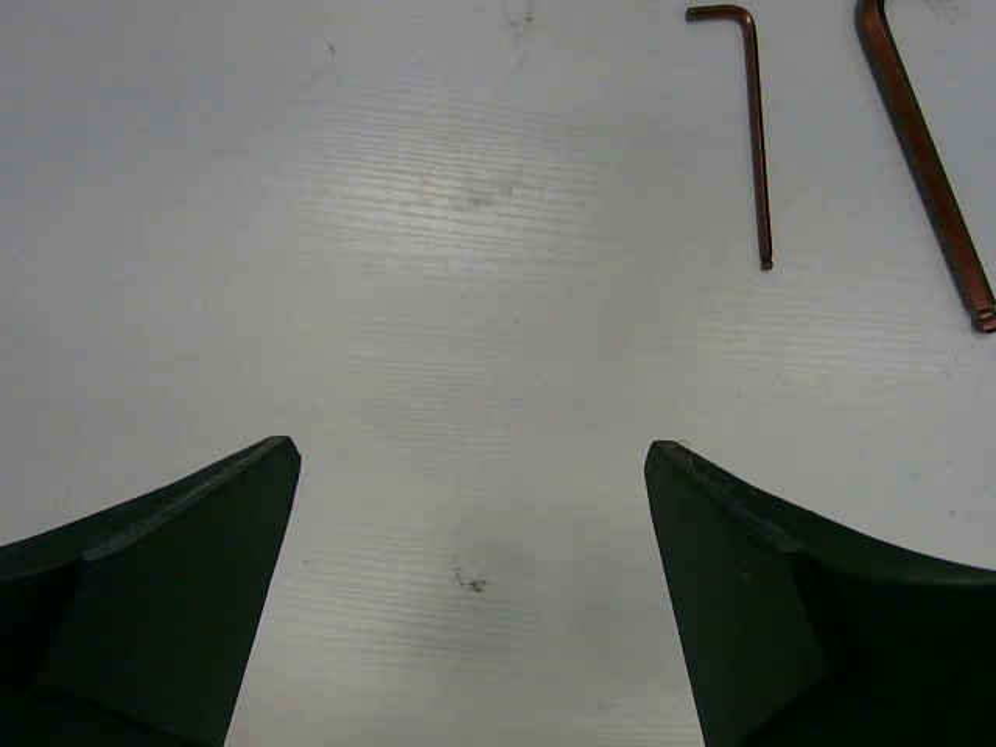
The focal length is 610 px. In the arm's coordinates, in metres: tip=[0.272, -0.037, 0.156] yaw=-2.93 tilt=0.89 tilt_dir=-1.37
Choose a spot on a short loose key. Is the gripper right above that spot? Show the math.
Short loose key: pixel (758, 140)
Where the gripper would land: (480, 421)
Error right in the picture ≈ 0.131 m
Error up in the picture ≈ 0.132 m
Picture right, in the arm's axes = (cos(yaw), sin(yaw)) = (cos(-2.93), sin(-2.93)) = (-0.978, -0.210)
Picture up, in the arm's axes = (-sin(yaw), cos(yaw)) = (0.210, -0.978)
Move = error right * picture right + error up * picture up = 0.131 * (-0.978, -0.210) + 0.132 * (0.210, -0.978) = (-0.100, -0.157) m
New position = tip + move = (0.272, -0.037) + (-0.100, -0.157) = (0.172, -0.194) m
Length of the move = sqrt((-0.100)^2 + (-0.157)^2) = 0.186 m
Lined up (within 0.02 m)? 0.186 >= 0.02, so no
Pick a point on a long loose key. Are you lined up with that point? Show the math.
Long loose key: pixel (926, 156)
Where the gripper would land: (480, 421)
Error right in the picture ≈ 0.208 m
Error up in the picture ≈ 0.124 m
Picture right, in the arm's axes = (cos(yaw), sin(yaw)) = (cos(-2.93), sin(-2.93)) = (-0.978, -0.210)
Picture up, in the arm's axes = (-sin(yaw), cos(yaw)) = (0.210, -0.978)
Move = error right * picture right + error up * picture up = 0.208 * (-0.978, -0.210) + 0.124 * (0.210, -0.978) = (-0.177, -0.165) m
New position = tip + move = (0.272, -0.037) + (-0.177, -0.165) = (0.095, -0.202) m
Length of the move = sqrt((-0.177)^2 + (-0.165)^2) = 0.242 m
Lined up (within 0.02 m)? 0.242 >= 0.02, so no
